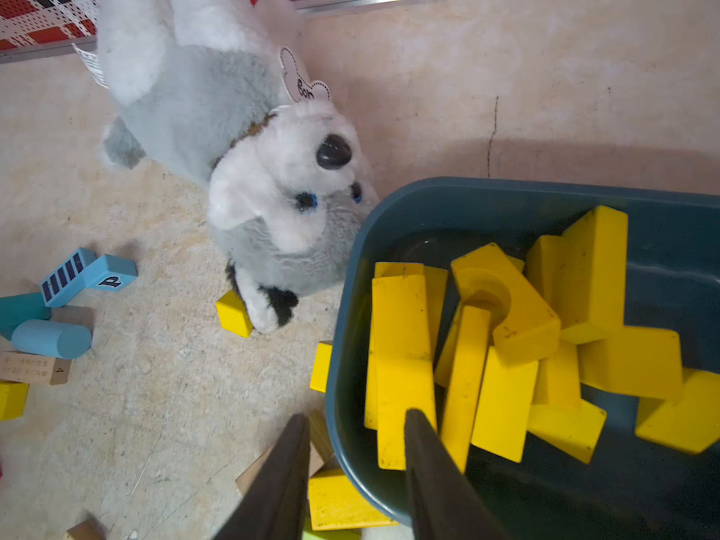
Out of point [128, 505] and point [672, 431], closest to the camera is point [672, 431].
Out of point [294, 344] and point [267, 515], closest to the camera is point [267, 515].
Out of point [503, 306] and point [96, 218], closest to the camera is point [503, 306].
Straight-line distance, point [450, 492] to point [294, 344]: eight inches.
The 3D distance between point [96, 218] and point [267, 515] comes to fifteen inches.
The distance separating point [672, 431] and point [503, 306] is roughly four inches.
